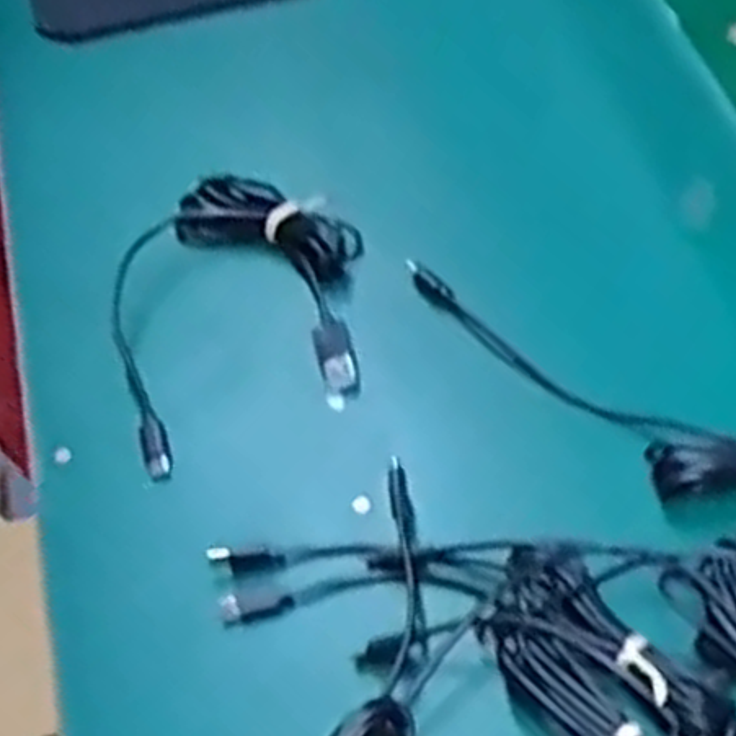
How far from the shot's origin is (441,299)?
21.42 inches

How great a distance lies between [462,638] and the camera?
428mm

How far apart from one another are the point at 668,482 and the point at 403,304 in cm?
14.4

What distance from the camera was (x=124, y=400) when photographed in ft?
1.71

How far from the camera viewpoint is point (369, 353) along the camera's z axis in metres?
0.53

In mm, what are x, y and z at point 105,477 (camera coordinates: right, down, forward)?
(-102, 44, 503)

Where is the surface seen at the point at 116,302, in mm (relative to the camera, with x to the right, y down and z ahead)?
(-105, -26, 554)

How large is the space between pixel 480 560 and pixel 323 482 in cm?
7.6

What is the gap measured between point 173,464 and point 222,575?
0.06 m

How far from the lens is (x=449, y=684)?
430mm

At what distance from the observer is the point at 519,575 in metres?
0.42

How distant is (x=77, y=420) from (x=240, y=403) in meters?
0.07

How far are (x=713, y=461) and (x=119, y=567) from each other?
22.4 centimetres

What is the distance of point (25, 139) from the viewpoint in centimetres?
68.1

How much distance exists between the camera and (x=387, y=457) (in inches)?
18.99

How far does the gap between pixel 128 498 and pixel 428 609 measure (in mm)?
127

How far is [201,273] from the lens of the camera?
1.839 ft

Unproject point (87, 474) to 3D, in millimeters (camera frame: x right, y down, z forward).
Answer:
(-109, 43, 507)
